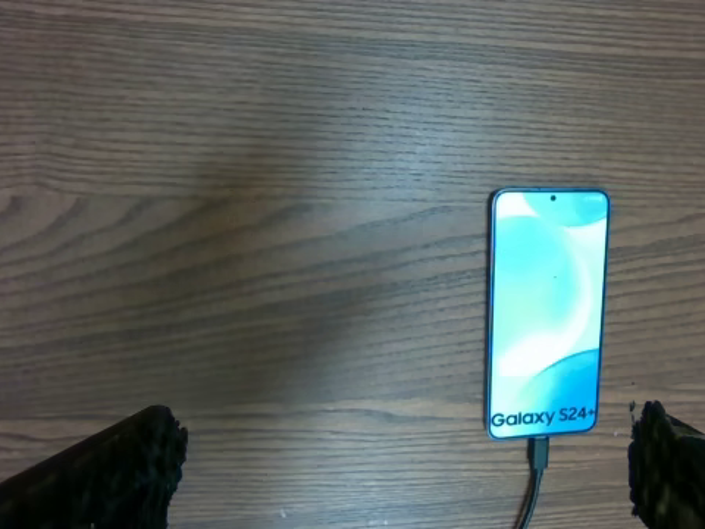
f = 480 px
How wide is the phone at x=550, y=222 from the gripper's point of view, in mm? About 75 millimeters across.
